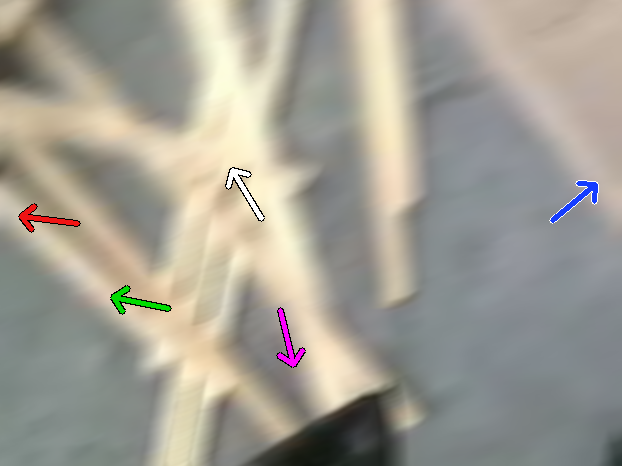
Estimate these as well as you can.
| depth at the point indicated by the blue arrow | 289 mm |
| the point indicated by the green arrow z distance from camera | 277 mm |
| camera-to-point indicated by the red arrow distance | 278 mm |
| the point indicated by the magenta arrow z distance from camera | 280 mm |
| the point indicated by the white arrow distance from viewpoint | 280 mm |
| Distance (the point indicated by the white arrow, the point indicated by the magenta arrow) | 59 mm |
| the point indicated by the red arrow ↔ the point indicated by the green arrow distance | 33 mm |
